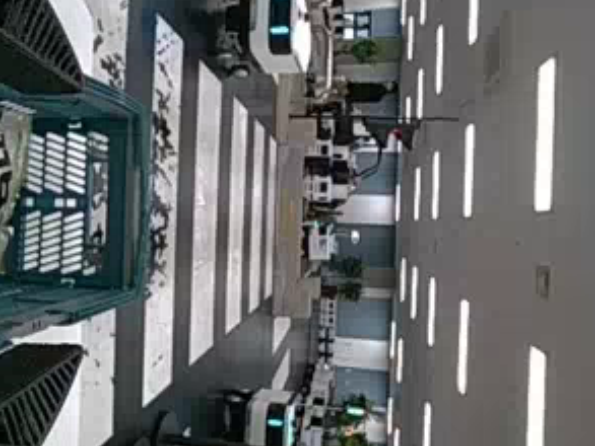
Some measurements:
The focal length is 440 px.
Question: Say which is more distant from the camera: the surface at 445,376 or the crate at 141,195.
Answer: the surface at 445,376

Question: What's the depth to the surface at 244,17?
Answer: about 10.9 ft

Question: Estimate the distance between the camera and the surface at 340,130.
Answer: about 32.4 ft

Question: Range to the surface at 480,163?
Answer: about 19.0 ft

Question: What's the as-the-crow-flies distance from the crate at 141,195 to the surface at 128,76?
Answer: about 6.3 ft

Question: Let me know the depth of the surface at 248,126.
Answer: about 15.3 ft

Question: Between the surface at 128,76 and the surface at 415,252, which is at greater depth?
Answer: the surface at 415,252

